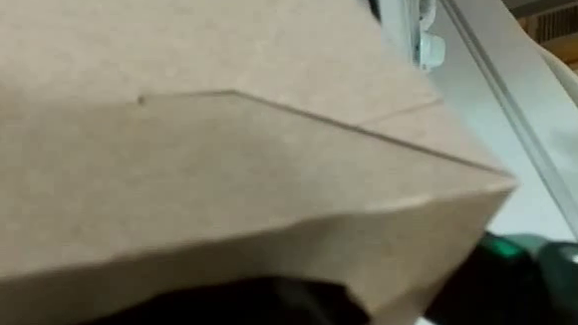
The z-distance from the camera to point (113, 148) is 112 mm.
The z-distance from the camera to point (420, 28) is 981 mm.
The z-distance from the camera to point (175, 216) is 105 mm.
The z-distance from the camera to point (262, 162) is 119 mm.
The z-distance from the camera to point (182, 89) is 127 mm.
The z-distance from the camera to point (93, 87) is 121 mm.
